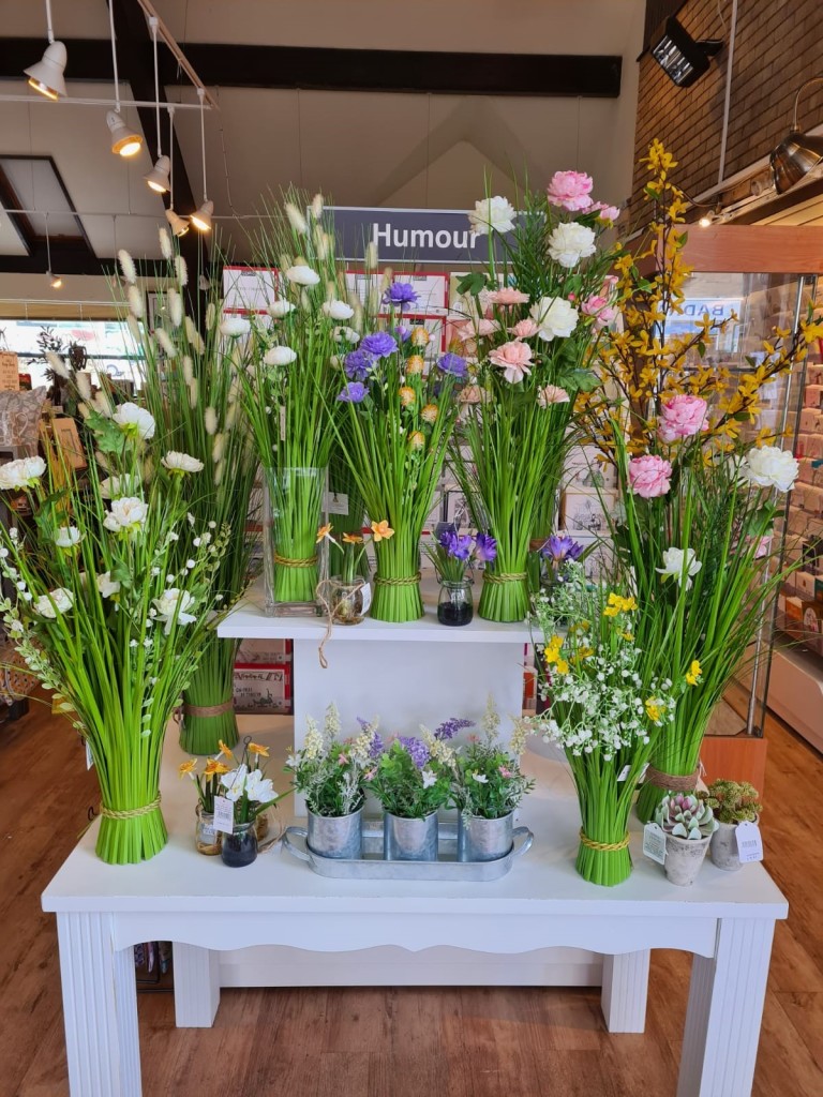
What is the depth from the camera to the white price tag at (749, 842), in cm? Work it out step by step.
Edges: (746, 820), (751, 863)
Actual size parallel to the image plane ≈ 7.6 cm
Size in pixels = sqrt((751 - 746)^2 + (863 - 820)^2) = 43 px
Focal length ≈ 860 px
Depth = focal length * actual size / size in pixels = 860 * 7.6 / 43 = 152.0 cm
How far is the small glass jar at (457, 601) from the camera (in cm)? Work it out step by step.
Edges: (455, 581), (455, 627)
Actual size parallel to the image plane ≈ 8.4 cm
Size in pixels = 627 - 581 = 46 px
Depth = focal length * actual size / size in pixels = 860 * 8.4 / 46 = 157.0 cm
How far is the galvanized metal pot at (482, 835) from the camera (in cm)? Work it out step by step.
Edges: (457, 838), (513, 838)
Actual size parallel to the image plane ≈ 9.7 cm
Size in pixels = 513 - 457 = 56 px
Depth = focal length * actual size / size in pixels = 860 * 9.7 / 56 = 149.0 cm
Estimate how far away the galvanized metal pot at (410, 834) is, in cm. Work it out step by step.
Edges: (383, 837), (438, 837)
Actual size parallel to the image plane ≈ 9.5 cm
Size in pixels = 438 - 383 = 55 px
Depth = focal length * actual size / size in pixels = 860 * 9.5 / 55 = 148.5 cm
